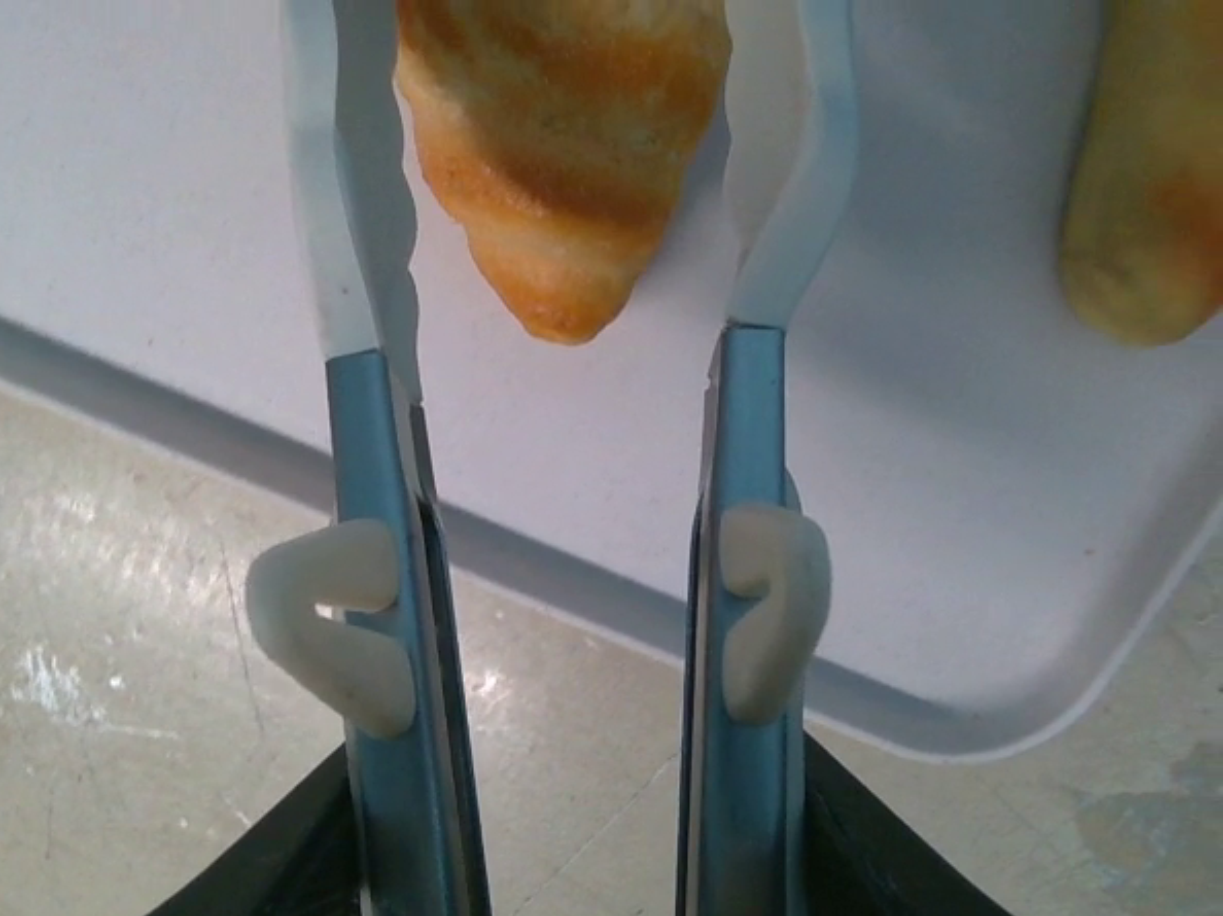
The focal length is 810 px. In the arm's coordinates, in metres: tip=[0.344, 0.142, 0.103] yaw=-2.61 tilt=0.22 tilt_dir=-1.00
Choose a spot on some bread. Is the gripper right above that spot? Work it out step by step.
Bread: pixel (561, 112)
Where the gripper would land: (582, 527)
Gap right in the image ≈ -0.002 m
Gap up in the image ≈ 0.081 m
Image right, in the arm's axes = (cos(yaw), sin(yaw)) = (cos(-2.61), sin(-2.61)) = (-0.862, -0.507)
Image up, in the arm's axes = (-sin(yaw), cos(yaw)) = (0.507, -0.862)
Move = gap right × image right + gap up × image up = -0.002 × (-0.862, -0.507) + 0.081 × (0.507, -0.862) = (0.043, -0.069) m
Target = tip + move = (0.344, 0.142) + (0.043, -0.069) = (0.387, 0.073) m
Length of the move = √(0.043² + (-0.069)²) = 0.081 m
Lined up (within 0.02 m)? 0.081 ≥ 0.02, so no
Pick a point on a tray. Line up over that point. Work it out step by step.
Tray: pixel (1009, 474)
Where the gripper would land: (582, 527)
Gap right in the image ≈ 0.096 m
Gap up in the image ≈ 0.011 m
Image right, in the arm's axes = (cos(yaw), sin(yaw)) = (cos(-2.61), sin(-2.61)) = (-0.862, -0.507)
Image up, in the arm's axes = (-sin(yaw), cos(yaw)) = (0.507, -0.862)
Move = gap right × image right + gap up × image up = 0.096 × (-0.862, -0.507) + 0.011 × (0.507, -0.862) = (-0.077, -0.058) m
Target = tip + move = (0.344, 0.142) + (-0.077, -0.058) = (0.267, 0.084) m
Length of the move = √((-0.077)² + (-0.058)²) = 0.096 m
Lined up before moving (within 0.02 m)? 0.096 ≥ 0.02, so no
